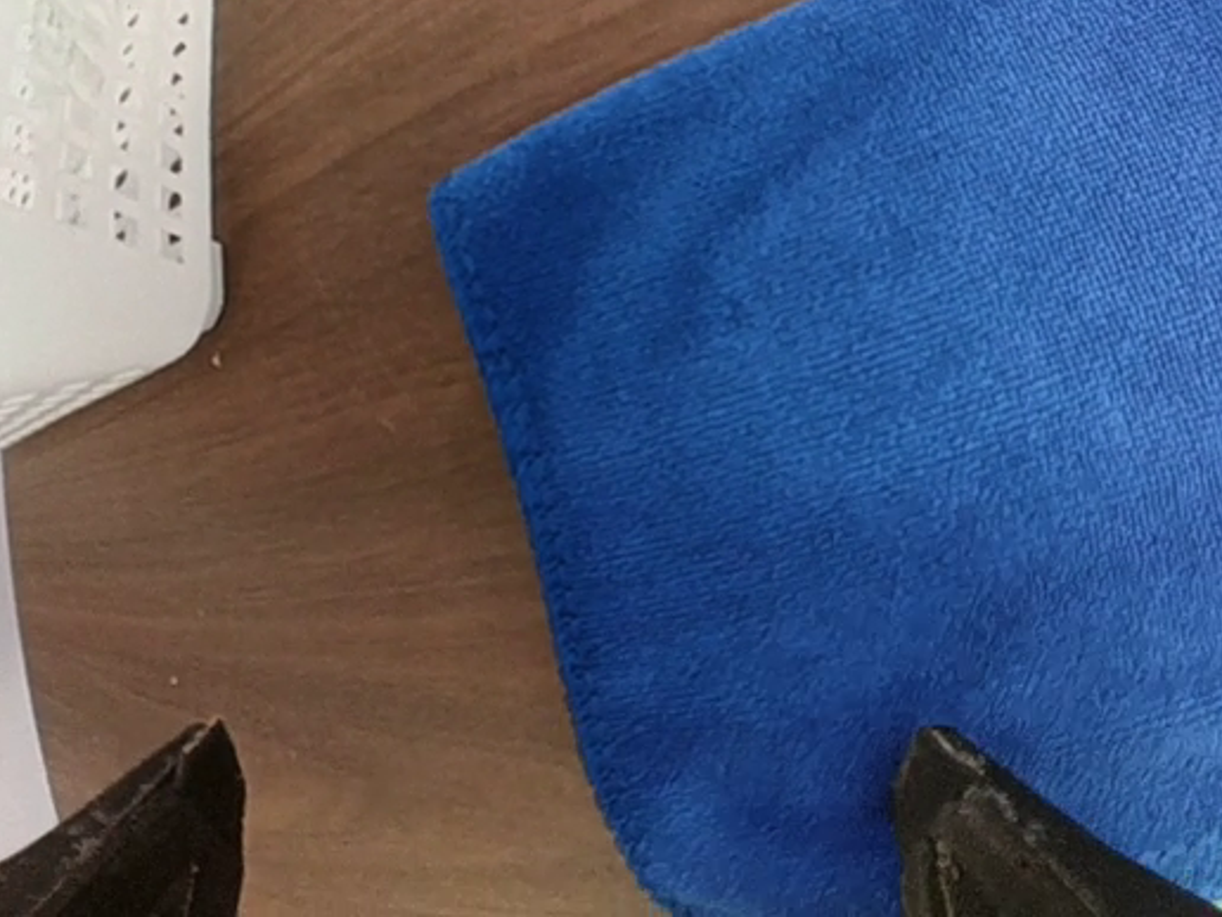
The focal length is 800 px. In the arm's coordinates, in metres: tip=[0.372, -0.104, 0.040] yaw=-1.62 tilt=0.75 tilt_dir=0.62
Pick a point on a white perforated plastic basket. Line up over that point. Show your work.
White perforated plastic basket: at (1, 254)
Going straight down, the gripper lands at: (652, 731)
Offset right in the image: about -0.090 m
Offset up in the image: about 0.075 m
Image right, in the arm's axes = (cos(yaw), sin(yaw)) = (cos(-1.62), sin(-1.62)) = (-0.049, -0.999)
Image up, in the arm's axes = (-sin(yaw), cos(yaw)) = (0.999, -0.049)
Move = offset right * image right + offset up * image up = -0.090 * (-0.049, -0.999) + 0.075 * (0.999, -0.049) = (0.079, 0.086) m
Target = tip + move = (0.372, -0.104) + (0.079, 0.086) = (0.451, -0.018) m
Length of the move = sqrt(0.079^2 + 0.086^2) = 0.117 m
Lined up before moving (within 0.02 m)? 0.117 >= 0.02, so no
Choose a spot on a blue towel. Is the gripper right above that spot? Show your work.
Blue towel: at (884, 318)
Going straight down, the gripper lands at: (652, 731)
Offset right in the image: about 0.037 m
Offset up in the image: about 0.062 m
Image right, in the arm's axes = (cos(yaw), sin(yaw)) = (cos(-1.62), sin(-1.62)) = (-0.049, -0.999)
Image up, in the arm's axes = (-sin(yaw), cos(yaw)) = (0.999, -0.049)
Move = offset right * image right + offset up * image up = 0.037 * (-0.049, -0.999) + 0.062 * (0.999, -0.049) = (0.060, -0.040) m
Target = tip + move = (0.372, -0.104) + (0.060, -0.040) = (0.432, -0.144) m
Length of the move = sqrt(0.060^2 + (-0.040)^2) = 0.072 m
Lined up (within 0.02 m)? 0.072 >= 0.02, so no
